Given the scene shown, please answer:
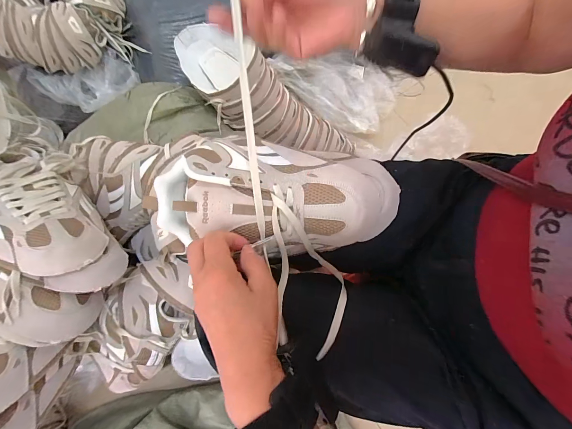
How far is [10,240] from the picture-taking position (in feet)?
1.145

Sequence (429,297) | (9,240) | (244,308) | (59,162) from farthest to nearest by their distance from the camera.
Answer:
(59,162), (9,240), (429,297), (244,308)

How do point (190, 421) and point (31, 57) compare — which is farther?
point (31, 57)

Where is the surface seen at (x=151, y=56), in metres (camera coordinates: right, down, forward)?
(-0.382, -0.450, 0.770)

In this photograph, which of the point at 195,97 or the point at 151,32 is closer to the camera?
the point at 195,97

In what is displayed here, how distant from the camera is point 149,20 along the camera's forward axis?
76.2cm

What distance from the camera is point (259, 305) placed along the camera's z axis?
224 millimetres

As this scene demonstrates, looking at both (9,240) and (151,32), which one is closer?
(9,240)

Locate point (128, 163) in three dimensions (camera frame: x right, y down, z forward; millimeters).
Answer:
(-268, -87, 459)

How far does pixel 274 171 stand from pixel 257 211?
1.92 inches

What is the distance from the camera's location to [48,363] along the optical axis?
34.7cm

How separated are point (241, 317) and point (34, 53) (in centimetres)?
95.4

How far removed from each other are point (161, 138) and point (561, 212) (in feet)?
2.194

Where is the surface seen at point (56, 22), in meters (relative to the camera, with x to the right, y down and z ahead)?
(-0.569, -0.475, 0.670)

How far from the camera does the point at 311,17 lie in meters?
0.269

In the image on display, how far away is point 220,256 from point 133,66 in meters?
0.849

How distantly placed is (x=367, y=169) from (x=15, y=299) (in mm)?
461

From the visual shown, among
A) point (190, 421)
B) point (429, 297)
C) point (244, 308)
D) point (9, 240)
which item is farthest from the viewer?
point (190, 421)

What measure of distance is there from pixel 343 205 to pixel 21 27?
3.118ft

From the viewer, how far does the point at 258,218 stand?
0.938 ft

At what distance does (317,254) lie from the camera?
1.128 ft

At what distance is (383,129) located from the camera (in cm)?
86.1

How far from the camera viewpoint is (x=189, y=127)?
0.624 metres
